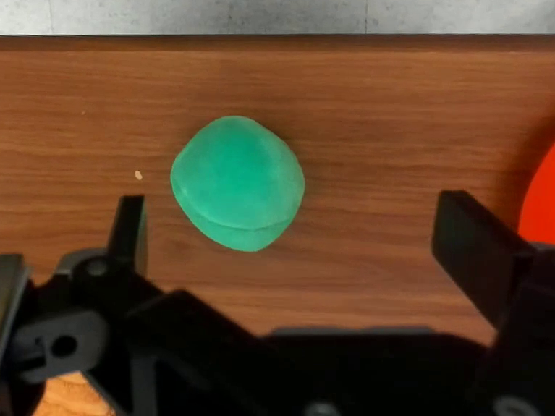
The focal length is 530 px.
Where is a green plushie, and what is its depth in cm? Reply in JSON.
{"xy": [237, 176], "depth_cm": 24.0}
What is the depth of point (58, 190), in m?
0.330
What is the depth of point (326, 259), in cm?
31.6
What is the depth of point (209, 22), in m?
1.016
